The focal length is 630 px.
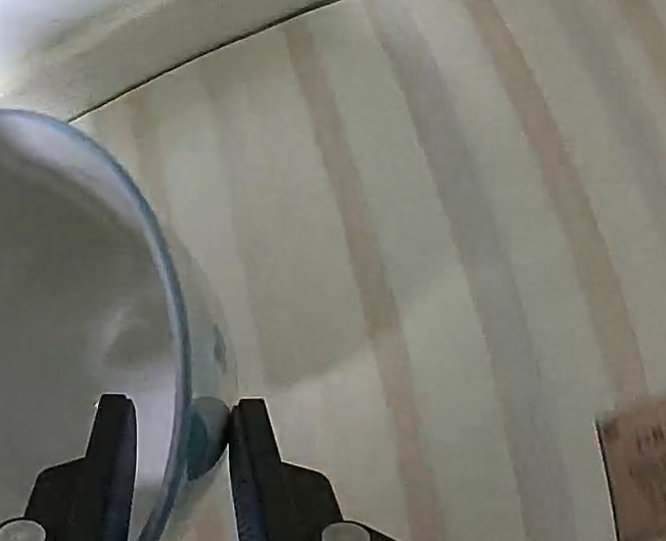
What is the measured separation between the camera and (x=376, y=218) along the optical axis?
221mm

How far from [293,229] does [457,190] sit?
0.061m

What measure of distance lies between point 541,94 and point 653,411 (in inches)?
4.52

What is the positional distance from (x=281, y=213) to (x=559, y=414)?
12.2 centimetres

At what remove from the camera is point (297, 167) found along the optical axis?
235 mm

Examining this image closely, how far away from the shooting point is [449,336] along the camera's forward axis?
20.5cm

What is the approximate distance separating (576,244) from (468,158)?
0.049 metres

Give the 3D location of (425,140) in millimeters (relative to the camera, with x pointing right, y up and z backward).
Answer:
(35, 46, -223)

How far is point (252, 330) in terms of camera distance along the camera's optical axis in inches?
8.84

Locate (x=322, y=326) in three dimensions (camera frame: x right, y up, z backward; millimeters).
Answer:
(-4, -19, -217)

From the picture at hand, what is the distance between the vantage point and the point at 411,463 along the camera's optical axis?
0.649 feet

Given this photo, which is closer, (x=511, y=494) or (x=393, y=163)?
(x=511, y=494)

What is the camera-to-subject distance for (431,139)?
223 millimetres

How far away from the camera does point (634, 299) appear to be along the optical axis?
190 millimetres

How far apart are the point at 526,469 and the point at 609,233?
8.0 centimetres

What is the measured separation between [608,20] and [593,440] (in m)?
0.150

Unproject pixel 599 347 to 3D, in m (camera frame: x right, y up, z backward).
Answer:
(0.087, -0.024, -0.190)

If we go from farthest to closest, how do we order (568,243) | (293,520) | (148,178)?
(148,178) > (568,243) > (293,520)

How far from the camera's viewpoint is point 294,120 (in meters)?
0.240

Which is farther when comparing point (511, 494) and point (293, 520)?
point (511, 494)

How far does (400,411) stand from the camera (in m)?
0.203

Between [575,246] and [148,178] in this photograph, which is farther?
[148,178]

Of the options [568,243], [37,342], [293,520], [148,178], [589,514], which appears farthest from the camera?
[148,178]
